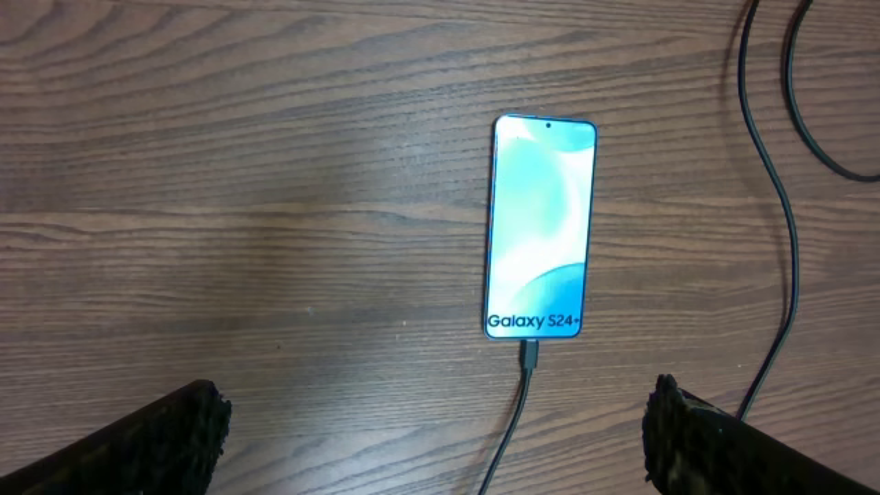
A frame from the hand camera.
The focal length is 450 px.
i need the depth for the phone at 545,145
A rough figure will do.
Roughly 31 centimeters
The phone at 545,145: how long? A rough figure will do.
Roughly 16 centimeters
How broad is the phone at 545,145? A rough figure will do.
Roughly 7 centimeters
